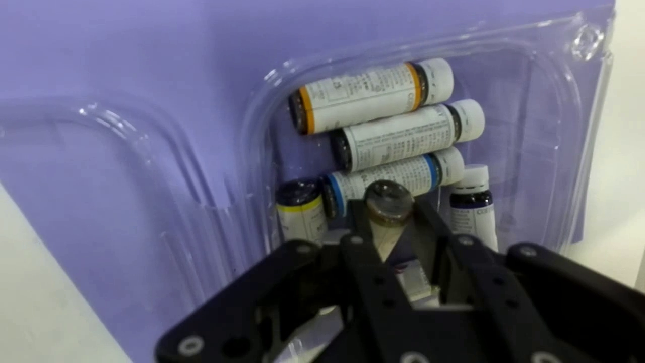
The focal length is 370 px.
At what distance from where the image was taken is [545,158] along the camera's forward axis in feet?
0.820

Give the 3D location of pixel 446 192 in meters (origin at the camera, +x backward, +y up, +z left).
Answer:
(-0.227, -0.006, -0.075)

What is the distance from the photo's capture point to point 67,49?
15.0 cm

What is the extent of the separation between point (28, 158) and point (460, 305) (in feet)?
0.600

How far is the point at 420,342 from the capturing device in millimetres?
74

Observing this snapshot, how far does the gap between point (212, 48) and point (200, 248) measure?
4.14 inches

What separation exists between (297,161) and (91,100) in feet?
0.318

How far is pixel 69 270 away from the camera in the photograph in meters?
0.188

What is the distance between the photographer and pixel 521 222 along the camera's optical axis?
0.269 m

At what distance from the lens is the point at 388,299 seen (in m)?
0.090

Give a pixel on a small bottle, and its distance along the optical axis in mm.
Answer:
[388,201], 168 mm

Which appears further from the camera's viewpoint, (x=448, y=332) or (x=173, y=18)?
(x=173, y=18)

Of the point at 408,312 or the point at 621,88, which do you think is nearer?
the point at 408,312

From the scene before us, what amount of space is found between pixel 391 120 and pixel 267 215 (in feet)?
0.277

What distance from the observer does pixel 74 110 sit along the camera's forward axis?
0.159 metres

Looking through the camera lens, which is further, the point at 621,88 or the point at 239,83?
the point at 621,88

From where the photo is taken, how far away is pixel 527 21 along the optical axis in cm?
20.3

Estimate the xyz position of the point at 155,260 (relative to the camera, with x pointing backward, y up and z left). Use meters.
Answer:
(-0.199, -0.041, 0.091)
